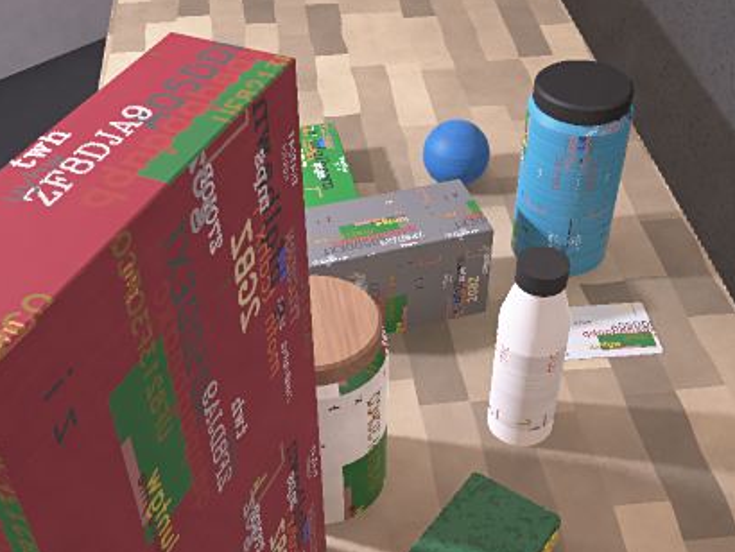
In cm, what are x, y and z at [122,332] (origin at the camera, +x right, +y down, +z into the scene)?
(-7.5, 1.7, 30.3)

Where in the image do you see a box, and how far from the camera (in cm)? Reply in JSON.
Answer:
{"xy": [407, 251], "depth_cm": 66.8}

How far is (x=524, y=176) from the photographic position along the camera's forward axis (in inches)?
28.49

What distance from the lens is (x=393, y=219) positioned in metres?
0.688

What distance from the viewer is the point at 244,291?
1.236ft

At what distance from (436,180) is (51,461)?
58.7 cm

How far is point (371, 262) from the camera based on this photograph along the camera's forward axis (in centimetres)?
66.4

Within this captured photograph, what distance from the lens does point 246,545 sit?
0.447 metres

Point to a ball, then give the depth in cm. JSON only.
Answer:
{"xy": [456, 151], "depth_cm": 81.1}

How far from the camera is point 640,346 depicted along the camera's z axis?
69.9 cm

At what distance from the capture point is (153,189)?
0.997 ft

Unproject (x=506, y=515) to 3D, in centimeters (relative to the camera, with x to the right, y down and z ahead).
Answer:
(8.0, 13.7, 56.0)

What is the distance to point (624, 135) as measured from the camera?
685 mm

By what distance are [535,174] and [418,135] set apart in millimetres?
224

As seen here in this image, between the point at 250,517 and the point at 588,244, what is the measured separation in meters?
0.388
